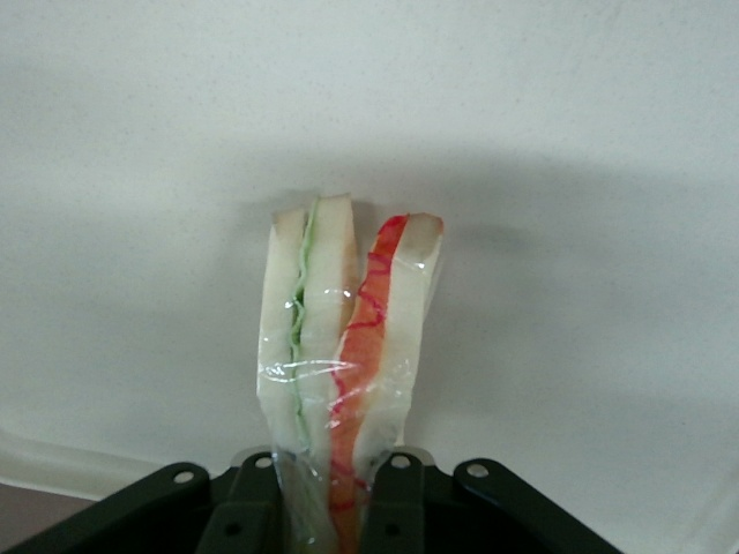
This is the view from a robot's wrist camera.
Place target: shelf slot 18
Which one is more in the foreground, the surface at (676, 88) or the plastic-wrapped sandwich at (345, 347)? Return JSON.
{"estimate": "plastic-wrapped sandwich at (345, 347)"}
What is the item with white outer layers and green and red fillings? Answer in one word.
Sandwich
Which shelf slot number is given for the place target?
The place target is shelf slot 18.
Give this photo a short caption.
Wrapped sandwich at a gripper's jaws
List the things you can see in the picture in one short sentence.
There is a sandwich in clear plastic wrap, a black gripper and a white surface with a raised edge.
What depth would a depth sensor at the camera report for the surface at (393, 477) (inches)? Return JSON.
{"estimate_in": 4.4}
